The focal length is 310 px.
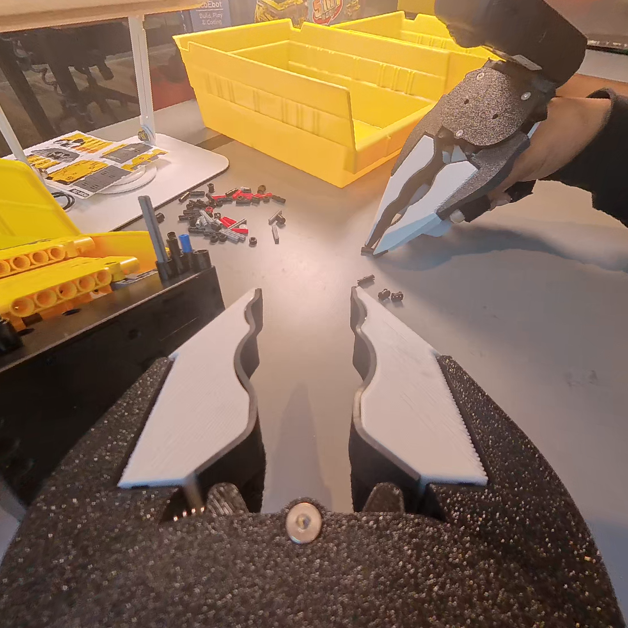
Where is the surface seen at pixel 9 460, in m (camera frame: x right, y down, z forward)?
(-0.085, 0.041, 0.086)

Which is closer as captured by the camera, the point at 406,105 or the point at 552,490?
the point at 552,490

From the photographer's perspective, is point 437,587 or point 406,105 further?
point 406,105

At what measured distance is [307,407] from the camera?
20.2cm

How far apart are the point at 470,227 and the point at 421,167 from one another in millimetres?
106

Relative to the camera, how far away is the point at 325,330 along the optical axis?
0.796 feet

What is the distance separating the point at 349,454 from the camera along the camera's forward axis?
175 mm

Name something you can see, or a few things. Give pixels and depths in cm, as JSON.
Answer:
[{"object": "black block", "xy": [72, 358], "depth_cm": 10.0}]

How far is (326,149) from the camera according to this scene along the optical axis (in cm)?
35.8

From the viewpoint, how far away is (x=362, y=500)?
16.7 centimetres

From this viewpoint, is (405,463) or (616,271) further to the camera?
(616,271)

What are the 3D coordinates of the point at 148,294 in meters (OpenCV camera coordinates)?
(-0.068, -0.007, 0.129)

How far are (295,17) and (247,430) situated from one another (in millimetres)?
701

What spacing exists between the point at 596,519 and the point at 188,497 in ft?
0.71

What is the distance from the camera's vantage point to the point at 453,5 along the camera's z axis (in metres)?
0.18

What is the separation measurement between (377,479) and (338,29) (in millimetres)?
601

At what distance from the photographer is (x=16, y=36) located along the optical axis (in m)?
1.47

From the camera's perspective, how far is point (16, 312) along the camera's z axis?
0.11 m
